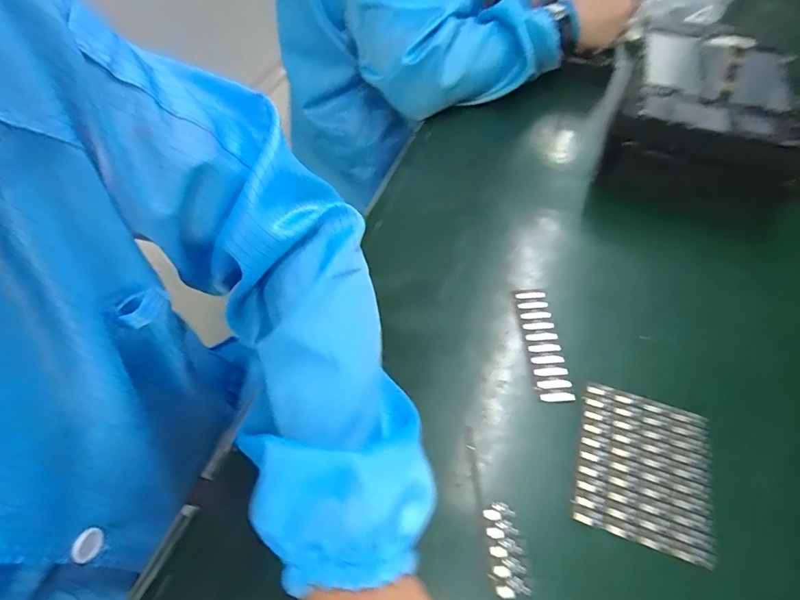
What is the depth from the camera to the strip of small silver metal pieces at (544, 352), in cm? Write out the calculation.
Opposite edges: (525, 289), (558, 403)
Actual size across the view ~ 9.1 cm
Apparent size = sqrt((558 - 525)**2 + (403 - 289)**2) = 119 px
Focal length ~ 450 px
Distance = focal length * actual size / apparent size = 450 * 9.1 / 119 = 34.4 cm
